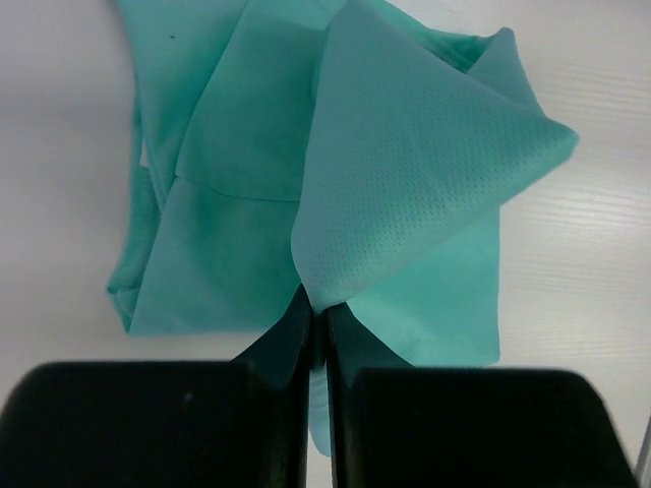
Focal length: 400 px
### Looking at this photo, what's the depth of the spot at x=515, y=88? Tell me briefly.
I'd estimate 20.5 centimeters.

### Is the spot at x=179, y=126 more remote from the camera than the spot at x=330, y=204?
yep

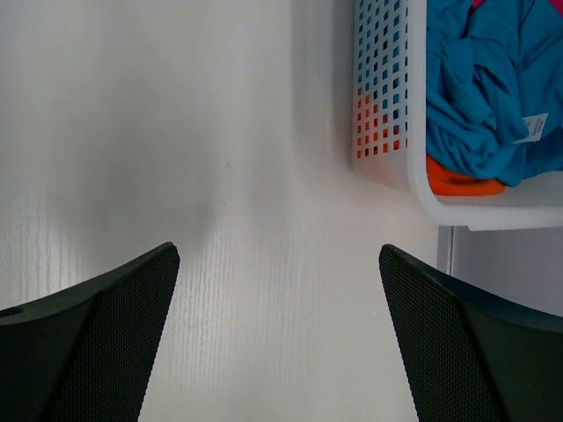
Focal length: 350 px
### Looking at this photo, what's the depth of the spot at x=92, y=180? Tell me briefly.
I'd estimate 21.8 centimeters.

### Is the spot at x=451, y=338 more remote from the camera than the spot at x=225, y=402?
nope

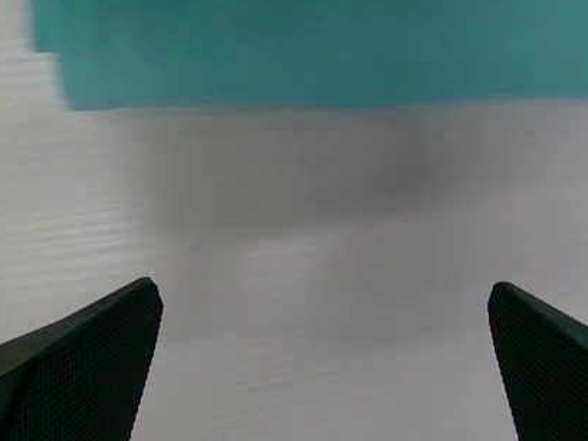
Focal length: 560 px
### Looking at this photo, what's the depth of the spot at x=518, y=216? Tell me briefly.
I'd estimate 21.3 centimeters.

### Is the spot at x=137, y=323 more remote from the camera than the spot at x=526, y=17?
nope

